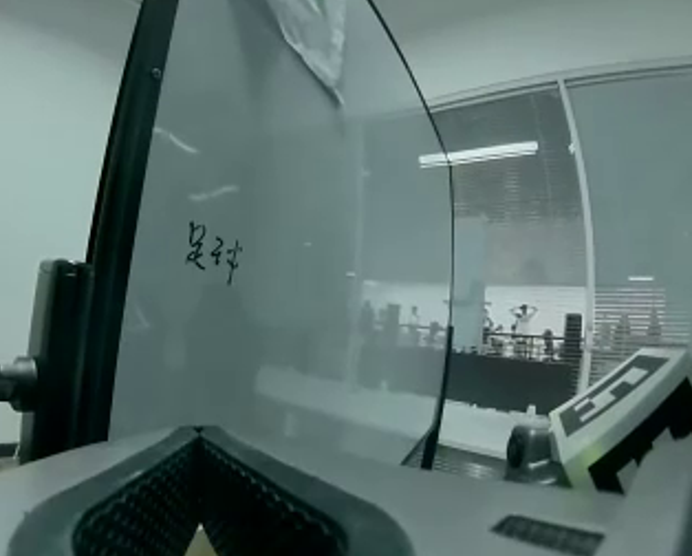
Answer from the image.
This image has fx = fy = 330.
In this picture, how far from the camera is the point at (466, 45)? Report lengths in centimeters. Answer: 203
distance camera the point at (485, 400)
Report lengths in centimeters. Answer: 170
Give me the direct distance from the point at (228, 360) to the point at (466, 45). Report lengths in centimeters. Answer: 255
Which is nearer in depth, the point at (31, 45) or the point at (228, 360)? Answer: point at (228, 360)
